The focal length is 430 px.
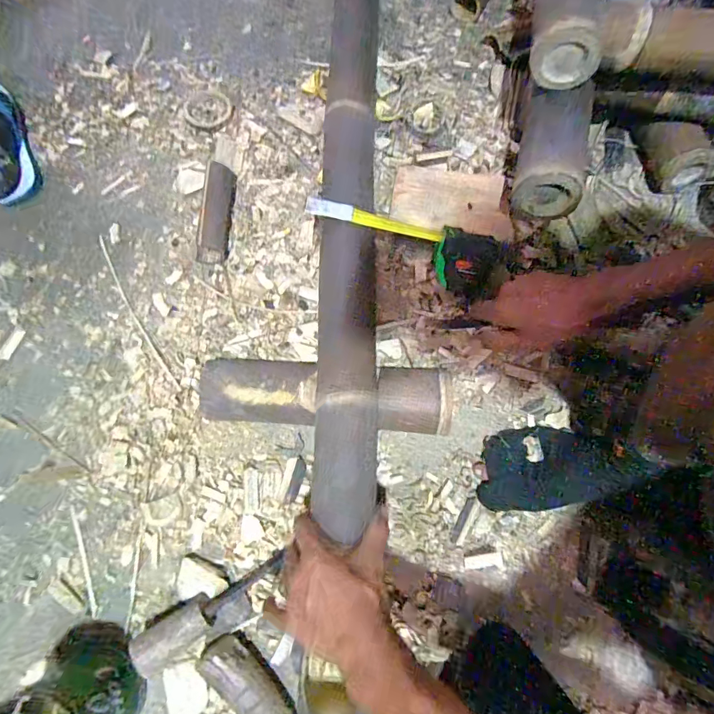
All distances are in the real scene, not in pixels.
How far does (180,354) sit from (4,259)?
0.301 m

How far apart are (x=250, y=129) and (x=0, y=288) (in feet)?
1.404

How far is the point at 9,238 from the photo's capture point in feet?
2.080

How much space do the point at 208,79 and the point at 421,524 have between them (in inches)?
29.33

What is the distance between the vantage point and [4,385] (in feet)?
1.875

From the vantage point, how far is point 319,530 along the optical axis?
0.424 meters

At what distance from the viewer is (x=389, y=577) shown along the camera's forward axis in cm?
52.1

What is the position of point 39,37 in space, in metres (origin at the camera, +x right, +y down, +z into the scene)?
(-0.528, -0.531, 0.722)

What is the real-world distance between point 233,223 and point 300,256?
11.5 centimetres

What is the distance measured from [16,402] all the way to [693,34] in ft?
3.008

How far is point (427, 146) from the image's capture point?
666 millimetres

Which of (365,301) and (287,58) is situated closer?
(365,301)

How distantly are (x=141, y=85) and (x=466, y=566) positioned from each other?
33.52 inches

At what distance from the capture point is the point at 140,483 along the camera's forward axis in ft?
1.785

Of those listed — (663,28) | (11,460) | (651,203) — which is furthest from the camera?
(651,203)

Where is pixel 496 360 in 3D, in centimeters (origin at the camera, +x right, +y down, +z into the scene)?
(18.8, 0.4, 58.4)

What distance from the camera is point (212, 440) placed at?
56.1 cm

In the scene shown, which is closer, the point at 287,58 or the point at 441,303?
the point at 441,303

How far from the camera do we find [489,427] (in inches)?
22.37

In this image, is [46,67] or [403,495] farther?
[46,67]

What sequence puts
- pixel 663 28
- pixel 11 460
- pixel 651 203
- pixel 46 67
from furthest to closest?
pixel 46 67, pixel 651 203, pixel 11 460, pixel 663 28

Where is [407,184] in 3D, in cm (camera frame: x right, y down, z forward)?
(7.1, -23.9, 60.2)

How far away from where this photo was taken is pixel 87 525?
532 mm
